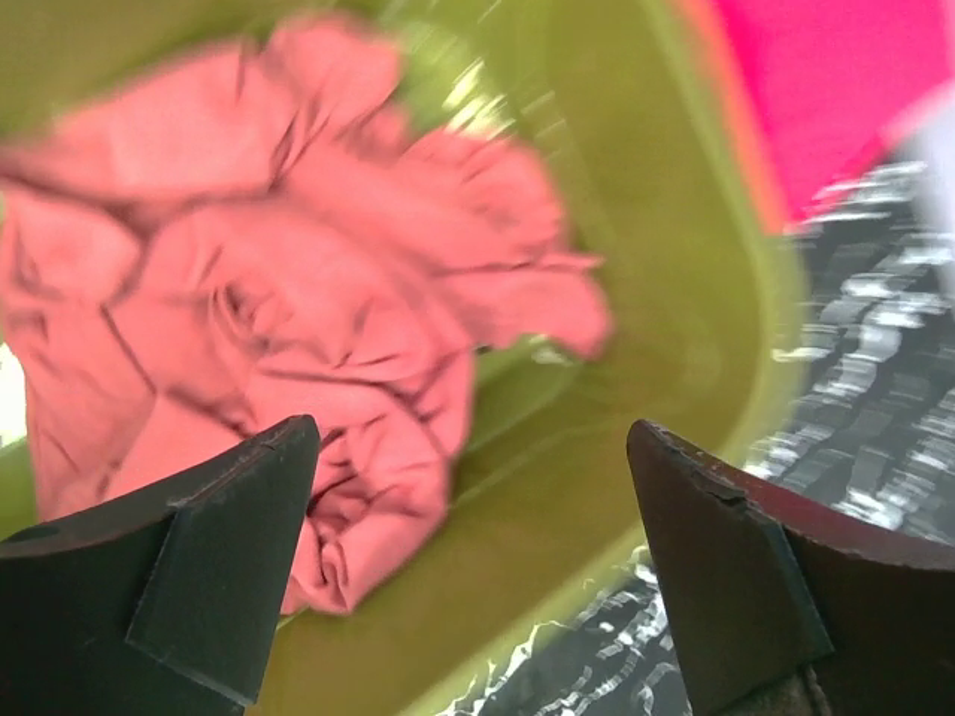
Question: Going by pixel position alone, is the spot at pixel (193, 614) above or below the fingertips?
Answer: below

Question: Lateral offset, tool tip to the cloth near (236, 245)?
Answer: 116 millimeters left

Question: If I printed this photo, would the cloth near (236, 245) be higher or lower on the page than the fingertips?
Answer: higher

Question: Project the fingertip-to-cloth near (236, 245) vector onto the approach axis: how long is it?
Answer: 141 millimeters

